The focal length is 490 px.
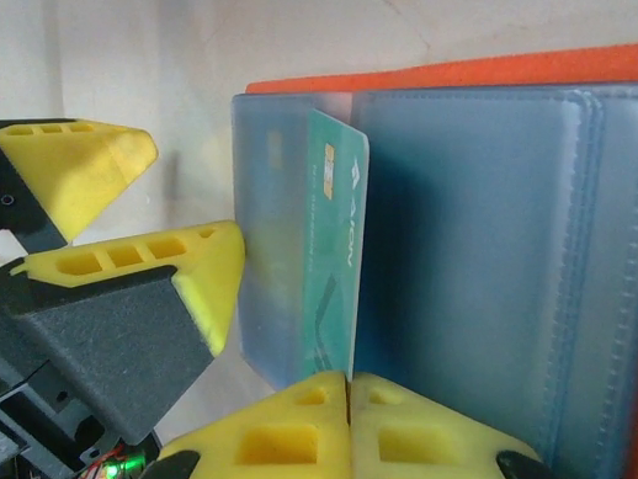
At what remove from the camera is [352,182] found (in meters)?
0.09

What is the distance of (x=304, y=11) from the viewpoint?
0.13 meters

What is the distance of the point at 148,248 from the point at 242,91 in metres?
0.07

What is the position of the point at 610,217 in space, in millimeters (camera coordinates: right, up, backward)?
(41, 3, -66)

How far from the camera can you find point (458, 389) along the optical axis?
9.3 centimetres

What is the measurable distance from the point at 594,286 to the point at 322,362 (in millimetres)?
58

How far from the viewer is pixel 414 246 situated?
0.10 m

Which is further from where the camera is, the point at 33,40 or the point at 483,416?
the point at 33,40

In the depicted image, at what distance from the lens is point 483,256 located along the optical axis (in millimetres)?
84

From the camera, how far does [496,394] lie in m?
0.09

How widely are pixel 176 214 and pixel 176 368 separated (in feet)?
0.42

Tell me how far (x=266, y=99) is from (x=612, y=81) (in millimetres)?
95

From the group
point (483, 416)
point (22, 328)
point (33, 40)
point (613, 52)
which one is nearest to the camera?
point (613, 52)

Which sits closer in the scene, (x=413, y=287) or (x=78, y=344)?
(x=413, y=287)

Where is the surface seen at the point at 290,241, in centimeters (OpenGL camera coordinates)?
(-0.8, -0.1, -13.7)

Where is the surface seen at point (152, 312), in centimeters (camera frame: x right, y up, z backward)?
(-4.3, -1.9, -12.8)

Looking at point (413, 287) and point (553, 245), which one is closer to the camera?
point (553, 245)

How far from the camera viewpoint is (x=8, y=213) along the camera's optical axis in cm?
21.1

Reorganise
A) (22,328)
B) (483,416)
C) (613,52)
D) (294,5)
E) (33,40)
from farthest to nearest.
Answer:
(33,40) > (294,5) > (22,328) > (483,416) > (613,52)

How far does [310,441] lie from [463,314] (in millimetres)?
37

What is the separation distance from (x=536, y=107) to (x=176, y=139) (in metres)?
0.20

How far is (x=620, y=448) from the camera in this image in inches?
2.70

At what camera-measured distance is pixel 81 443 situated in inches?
5.57
